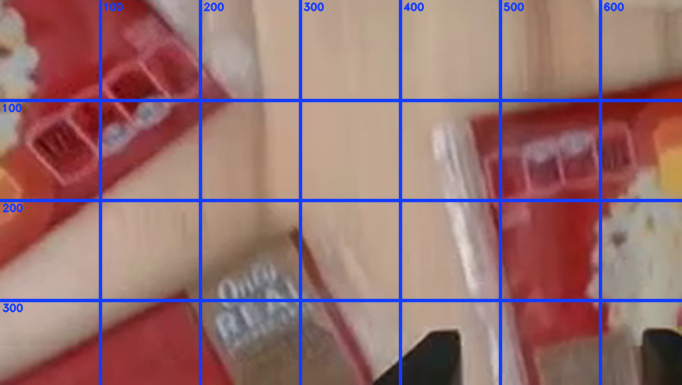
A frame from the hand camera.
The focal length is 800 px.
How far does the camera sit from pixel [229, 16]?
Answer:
Roughly 20.7 centimeters from the viewpoint.
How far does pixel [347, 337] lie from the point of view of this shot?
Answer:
Depth: 21.4 centimeters.
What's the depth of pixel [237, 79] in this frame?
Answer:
Looks like 20.8 centimeters.
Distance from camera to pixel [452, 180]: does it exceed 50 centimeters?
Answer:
nope
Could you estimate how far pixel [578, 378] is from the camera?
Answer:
21.5 centimeters from the camera.
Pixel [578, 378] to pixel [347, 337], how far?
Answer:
About 6.6 centimeters, straight-line.
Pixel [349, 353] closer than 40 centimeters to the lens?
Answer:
yep
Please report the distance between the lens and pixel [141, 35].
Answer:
I'd estimate 19.8 centimeters.
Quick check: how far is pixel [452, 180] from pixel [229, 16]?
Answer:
Around 7.1 centimeters.
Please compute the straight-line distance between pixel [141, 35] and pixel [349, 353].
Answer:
That's roughly 9.4 centimeters.
